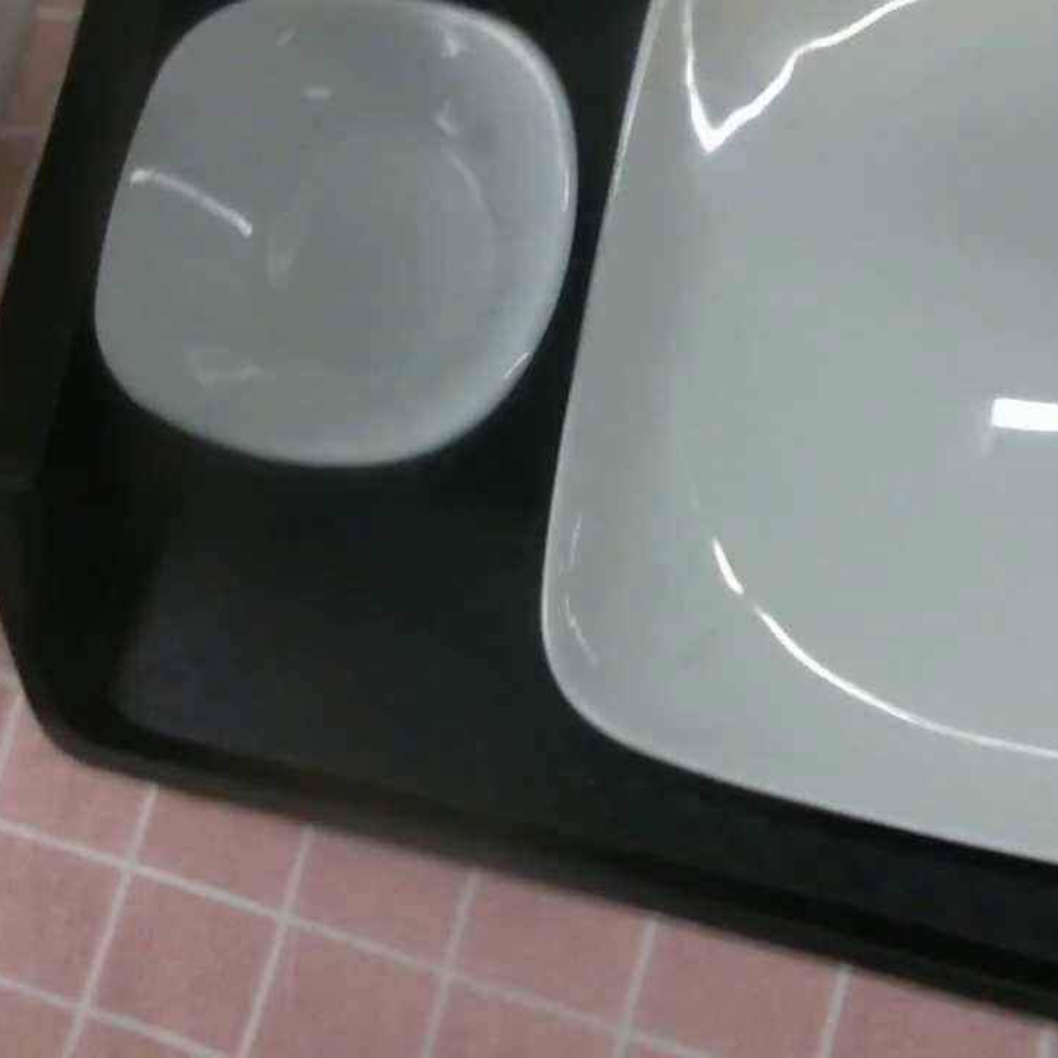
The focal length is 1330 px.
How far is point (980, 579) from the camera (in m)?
0.327
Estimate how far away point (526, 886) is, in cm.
34.2
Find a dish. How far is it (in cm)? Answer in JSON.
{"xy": [343, 215], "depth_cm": 37.8}
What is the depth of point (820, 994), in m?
0.324
